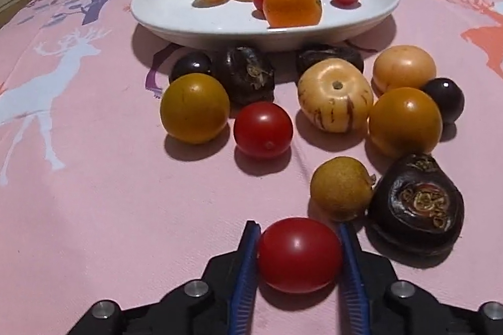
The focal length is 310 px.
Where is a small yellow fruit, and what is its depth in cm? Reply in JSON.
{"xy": [342, 189], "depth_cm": 12.3}
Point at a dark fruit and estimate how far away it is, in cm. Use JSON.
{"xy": [419, 212], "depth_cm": 11.6}
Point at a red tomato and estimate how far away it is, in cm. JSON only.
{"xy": [299, 255], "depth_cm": 9.9}
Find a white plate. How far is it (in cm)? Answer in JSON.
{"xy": [182, 13], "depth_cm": 26.5}
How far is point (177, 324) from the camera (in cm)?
6.3
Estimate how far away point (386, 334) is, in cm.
6.4
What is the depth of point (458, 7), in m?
0.321
